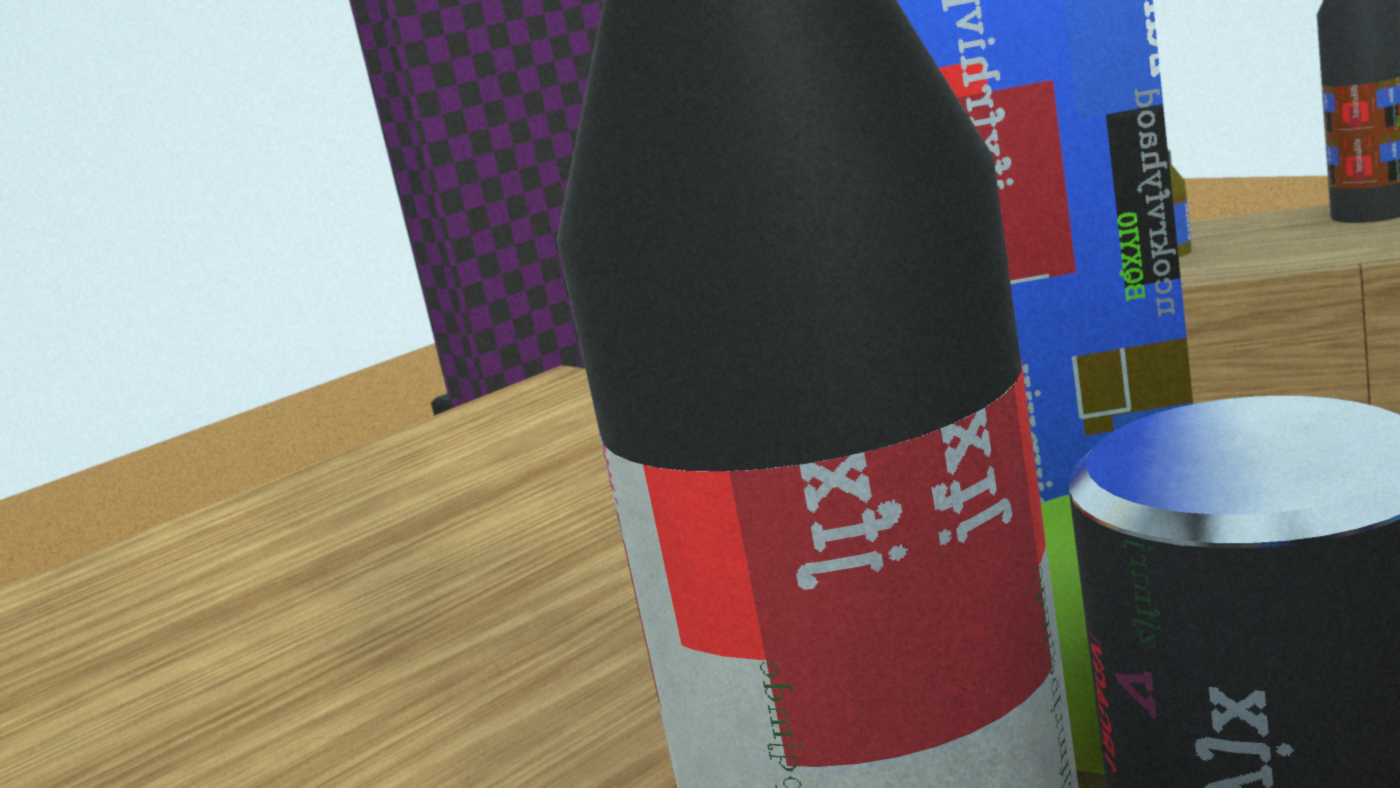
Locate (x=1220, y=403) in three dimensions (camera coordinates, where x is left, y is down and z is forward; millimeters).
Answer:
(-117, 2, 332)

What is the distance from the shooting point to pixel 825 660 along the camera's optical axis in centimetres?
23.8

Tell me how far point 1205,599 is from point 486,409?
0.625m

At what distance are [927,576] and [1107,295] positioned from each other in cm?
19.9

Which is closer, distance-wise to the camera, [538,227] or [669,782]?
[669,782]

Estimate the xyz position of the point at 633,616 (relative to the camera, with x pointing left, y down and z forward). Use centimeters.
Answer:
(2.5, 8.3, 54.9)

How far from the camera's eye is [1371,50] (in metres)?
1.596

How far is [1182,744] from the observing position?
29.4cm

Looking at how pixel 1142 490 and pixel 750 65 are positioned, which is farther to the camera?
pixel 1142 490

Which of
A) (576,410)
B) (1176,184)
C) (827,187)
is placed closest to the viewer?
(827,187)

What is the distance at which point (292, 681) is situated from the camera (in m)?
0.551

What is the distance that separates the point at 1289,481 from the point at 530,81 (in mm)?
1122

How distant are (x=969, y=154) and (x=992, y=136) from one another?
172mm

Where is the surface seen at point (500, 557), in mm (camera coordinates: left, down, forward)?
(86, 70, 632)

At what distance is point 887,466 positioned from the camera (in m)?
0.230

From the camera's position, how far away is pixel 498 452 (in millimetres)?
778

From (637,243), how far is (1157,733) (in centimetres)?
15.5

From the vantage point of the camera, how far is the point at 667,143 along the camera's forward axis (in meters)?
0.224

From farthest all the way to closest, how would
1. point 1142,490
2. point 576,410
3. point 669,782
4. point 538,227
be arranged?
point 538,227, point 576,410, point 669,782, point 1142,490

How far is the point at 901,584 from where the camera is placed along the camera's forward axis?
23.5cm

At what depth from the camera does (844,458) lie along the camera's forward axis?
22.8cm

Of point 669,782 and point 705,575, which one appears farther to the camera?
point 669,782

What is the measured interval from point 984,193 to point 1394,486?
10.5cm
